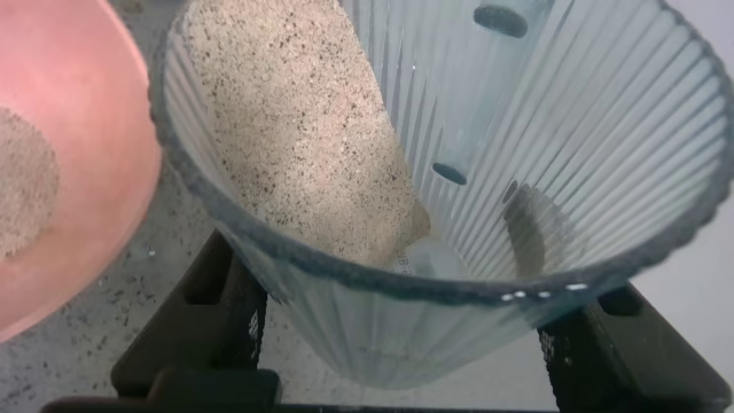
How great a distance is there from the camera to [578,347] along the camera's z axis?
7.9 cm

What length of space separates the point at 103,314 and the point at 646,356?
0.196 metres

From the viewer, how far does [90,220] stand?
0.133 meters

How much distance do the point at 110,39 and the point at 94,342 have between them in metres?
0.125

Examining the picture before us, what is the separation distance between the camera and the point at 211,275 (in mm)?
84

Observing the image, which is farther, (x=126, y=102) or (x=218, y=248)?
(x=126, y=102)

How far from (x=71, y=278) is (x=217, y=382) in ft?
0.273

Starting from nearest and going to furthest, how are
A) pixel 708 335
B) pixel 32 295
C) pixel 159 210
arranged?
pixel 32 295, pixel 159 210, pixel 708 335

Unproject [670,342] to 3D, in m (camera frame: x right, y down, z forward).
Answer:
(0.059, 0.025, 0.071)

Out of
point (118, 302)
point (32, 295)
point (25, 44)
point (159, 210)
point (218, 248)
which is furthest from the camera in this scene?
point (159, 210)

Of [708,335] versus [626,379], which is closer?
[626,379]

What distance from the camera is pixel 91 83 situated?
0.455 feet

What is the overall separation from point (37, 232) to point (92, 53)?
7.2 cm

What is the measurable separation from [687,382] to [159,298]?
0.200m

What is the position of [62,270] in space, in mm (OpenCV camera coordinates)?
(-99, 20, 121)

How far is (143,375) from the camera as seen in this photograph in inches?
2.47

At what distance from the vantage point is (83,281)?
107 millimetres

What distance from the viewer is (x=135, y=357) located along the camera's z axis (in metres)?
0.065

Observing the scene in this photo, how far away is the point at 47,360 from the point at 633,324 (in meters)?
0.199

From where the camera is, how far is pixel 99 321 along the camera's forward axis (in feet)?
0.536

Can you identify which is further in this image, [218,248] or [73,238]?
[73,238]

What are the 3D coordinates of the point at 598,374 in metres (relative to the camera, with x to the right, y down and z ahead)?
(0.046, 0.032, 0.073)

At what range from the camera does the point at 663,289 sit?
0.483 meters
